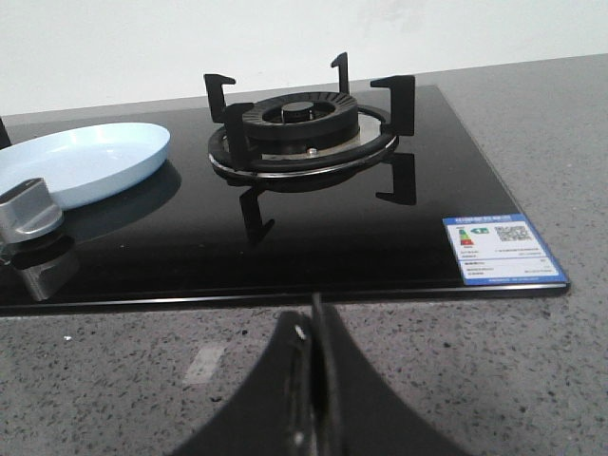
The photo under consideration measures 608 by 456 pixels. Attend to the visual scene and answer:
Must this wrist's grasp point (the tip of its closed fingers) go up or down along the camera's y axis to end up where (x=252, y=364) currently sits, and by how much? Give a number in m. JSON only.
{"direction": "down", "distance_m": 0.033}

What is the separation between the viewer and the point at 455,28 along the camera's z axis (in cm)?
65.0

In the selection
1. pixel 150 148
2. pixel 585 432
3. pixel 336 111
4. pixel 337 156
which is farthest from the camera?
pixel 150 148

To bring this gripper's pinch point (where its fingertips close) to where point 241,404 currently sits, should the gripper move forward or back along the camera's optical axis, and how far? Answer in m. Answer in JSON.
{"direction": "back", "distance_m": 0.042}

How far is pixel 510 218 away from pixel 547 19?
1.624 feet

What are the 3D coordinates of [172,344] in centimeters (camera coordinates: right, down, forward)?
(-6.1, 6.1, 22.4)

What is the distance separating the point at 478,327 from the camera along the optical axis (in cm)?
21.0

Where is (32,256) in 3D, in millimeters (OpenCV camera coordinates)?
(-174, 25, 305)

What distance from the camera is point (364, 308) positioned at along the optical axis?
0.229 m

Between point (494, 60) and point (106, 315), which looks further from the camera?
point (494, 60)

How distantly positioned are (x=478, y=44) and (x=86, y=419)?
65.9 centimetres

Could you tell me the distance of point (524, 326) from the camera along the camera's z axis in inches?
8.16

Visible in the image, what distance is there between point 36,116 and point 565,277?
0.747 metres

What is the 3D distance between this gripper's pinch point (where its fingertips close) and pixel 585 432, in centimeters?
11.1

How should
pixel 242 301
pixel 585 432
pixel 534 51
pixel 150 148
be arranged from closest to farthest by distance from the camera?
pixel 585 432, pixel 242 301, pixel 150 148, pixel 534 51

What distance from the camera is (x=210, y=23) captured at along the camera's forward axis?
2.189ft

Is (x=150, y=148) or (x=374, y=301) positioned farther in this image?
(x=150, y=148)

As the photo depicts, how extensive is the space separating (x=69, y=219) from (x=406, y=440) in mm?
341

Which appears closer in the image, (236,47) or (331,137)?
(331,137)

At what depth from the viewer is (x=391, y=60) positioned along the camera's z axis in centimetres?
67.7

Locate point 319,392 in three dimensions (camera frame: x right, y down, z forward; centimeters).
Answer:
(0.3, 3.2, 8.7)

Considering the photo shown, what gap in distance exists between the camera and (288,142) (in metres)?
0.392

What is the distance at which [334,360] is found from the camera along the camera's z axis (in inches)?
3.42

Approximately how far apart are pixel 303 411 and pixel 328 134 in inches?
13.30

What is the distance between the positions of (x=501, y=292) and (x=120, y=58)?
0.658 m

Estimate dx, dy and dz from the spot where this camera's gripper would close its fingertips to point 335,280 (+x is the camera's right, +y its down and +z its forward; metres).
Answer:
(0.015, 0.001, 0.127)

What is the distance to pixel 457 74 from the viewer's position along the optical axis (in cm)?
64.6
